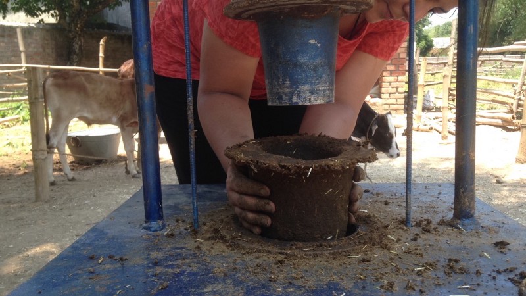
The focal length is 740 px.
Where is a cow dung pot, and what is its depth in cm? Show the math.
Position in the image: (304, 182)
Endpoints: (246, 141), (347, 214)
Size in the image = √((347 − 246)² + (214 − 141)²) = 125 px
Real size ≈ 17.1 cm
Depth = focal length × real size ÷ size in the image = 740 × 17.1 ÷ 125 = 101.2 cm
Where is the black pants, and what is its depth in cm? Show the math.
Position in the image: (202, 148)
Endpoints: (163, 127), (298, 127)
Size in the image = 298 − 163 = 135 px
Real size ≈ 26.9 cm
Depth = focal length × real size ÷ size in the image = 740 × 26.9 ÷ 135 = 147.5 cm
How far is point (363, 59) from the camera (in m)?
1.299
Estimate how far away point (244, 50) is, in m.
1.135
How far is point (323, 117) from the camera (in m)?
1.262
